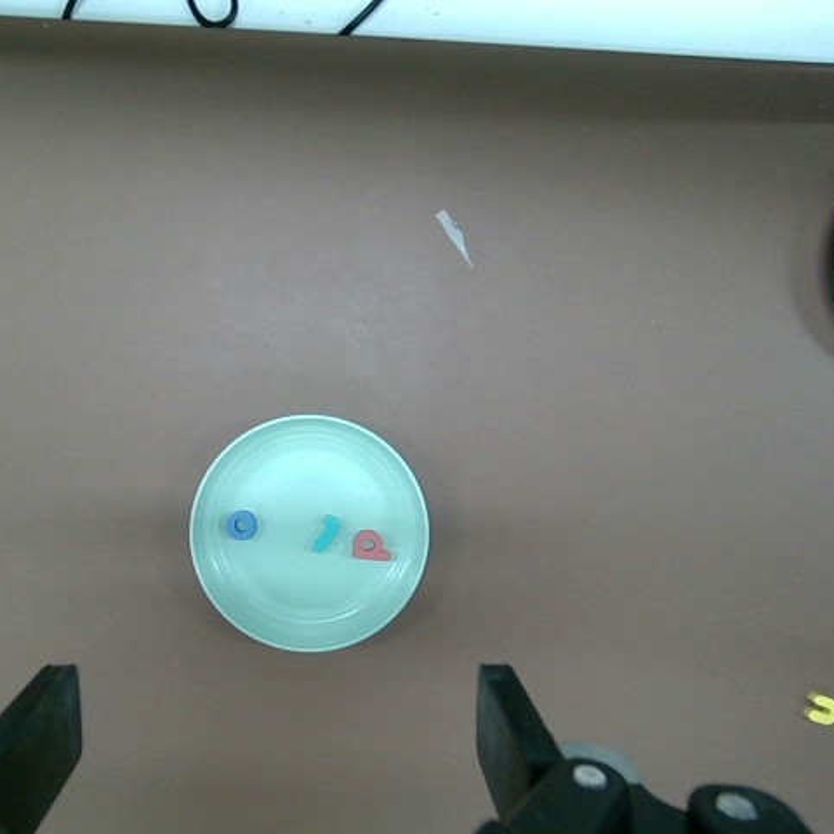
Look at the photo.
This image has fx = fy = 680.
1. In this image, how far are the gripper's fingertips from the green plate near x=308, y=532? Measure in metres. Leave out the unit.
0.413
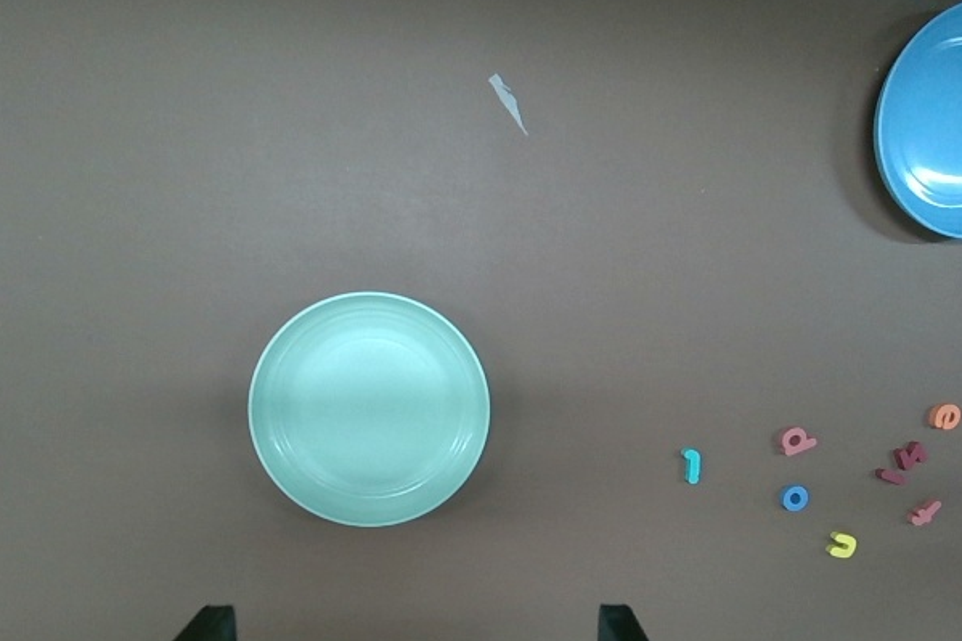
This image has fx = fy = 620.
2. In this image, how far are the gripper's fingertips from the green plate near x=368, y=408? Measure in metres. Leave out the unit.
0.377
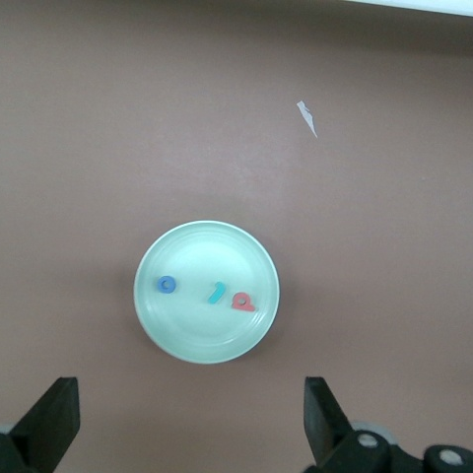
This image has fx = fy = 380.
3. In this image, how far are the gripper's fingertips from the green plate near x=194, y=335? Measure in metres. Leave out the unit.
0.386
